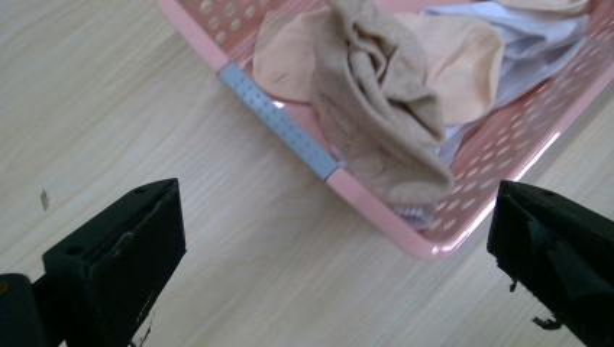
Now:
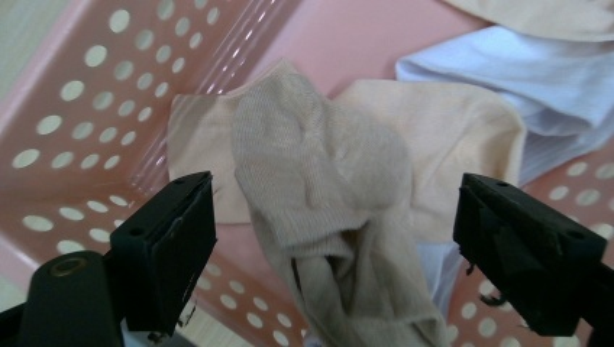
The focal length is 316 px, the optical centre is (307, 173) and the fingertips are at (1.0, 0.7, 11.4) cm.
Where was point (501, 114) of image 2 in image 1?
[488, 35]
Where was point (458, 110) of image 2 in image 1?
[459, 29]
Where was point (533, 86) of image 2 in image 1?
[512, 20]
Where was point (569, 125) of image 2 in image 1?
[534, 45]
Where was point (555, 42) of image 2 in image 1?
[528, 11]
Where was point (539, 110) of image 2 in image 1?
[516, 39]
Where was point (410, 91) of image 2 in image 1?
[428, 19]
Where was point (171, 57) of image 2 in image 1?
out of view
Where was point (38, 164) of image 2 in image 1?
out of view
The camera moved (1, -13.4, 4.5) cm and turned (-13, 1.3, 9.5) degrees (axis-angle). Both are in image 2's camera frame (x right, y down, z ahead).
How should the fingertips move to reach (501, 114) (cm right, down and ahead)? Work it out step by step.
Match in image 1: (488, 35)
Lens distortion: small
Corrected for the turn = (488, 35) rotated by (13, -1.3, -9.5) degrees = (470, -92)
Parallax in y = -92 - 114 = -206 px
Pixels from centre = -92 - 173 = -265 px
Depth = (focal length * move down - pixels from centre * move ahead) / parallax = (316 * (-13.4) - (-265) * 4.5) / (-206) = (-4234.4 - (-1192.5)) / (-206) = -3041.9 / (-206) = 14.8 cm
Right of the camera = (x - centre x) * depth / focal length = (501 - 307) * 14.8 / 316 = 9.1 cm
Down from the camera = (y - centre y) * depth / focal length = (114 - 173) * 14.8 / 316 = -2.8 cm
Offset = (right, down, depth) - fingertips = (9.1, -2.8, 14.8) - (1.0, 0.7, 11.4) = (8.1, -3.5, 3.4) cm
Between the fingers? no
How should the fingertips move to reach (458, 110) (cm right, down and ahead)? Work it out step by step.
Match in image 1: (459, 29)
Lens distortion: small
Corrected for the turn = (459, 29) rotated by (13, -1.3, -9.5) degrees = (437, -95)
Parallax in y = -95 - 110 = -205 px
Pixels from centre = -95 - 173 = -268 px
Depth = (focal length * move down - pixels from centre * move ahead) / parallax = (316 * (-13.4) - (-268) * 4.5) / (-205) = (-4234.4 - (-1206)) / (-205) = -3028.4 / (-205) = 14.8 cm
Right of the camera = (x - centre x) * depth / focal length = (458 - 307) * 14.8 / 316 = 7.1 cm
Down from the camera = (y - centre y) * depth / focal length = (110 - 173) * 14.8 / 316 = -3.0 cm
Offset = (right, down, depth) - fingertips = (7.1, -3.0, 14.8) - (1.0, 0.7, 11.4) = (6.1, -3.7, 3.4) cm
Between the fingers? no
